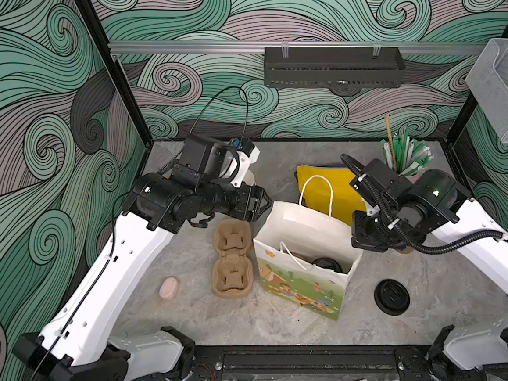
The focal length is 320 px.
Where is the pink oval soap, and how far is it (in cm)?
(169, 287), 84.0 cm
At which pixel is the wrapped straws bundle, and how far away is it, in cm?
(396, 148), 95.4 cm
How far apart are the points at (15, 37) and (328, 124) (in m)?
0.933
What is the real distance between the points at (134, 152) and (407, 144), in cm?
95.3
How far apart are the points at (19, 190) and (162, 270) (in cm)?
39.9
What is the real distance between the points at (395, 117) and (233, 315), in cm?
88.0
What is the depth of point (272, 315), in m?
0.825
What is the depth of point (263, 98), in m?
1.142
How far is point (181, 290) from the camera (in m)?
0.864
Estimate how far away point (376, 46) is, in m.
0.953
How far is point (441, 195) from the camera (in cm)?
44.4
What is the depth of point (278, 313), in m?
0.832
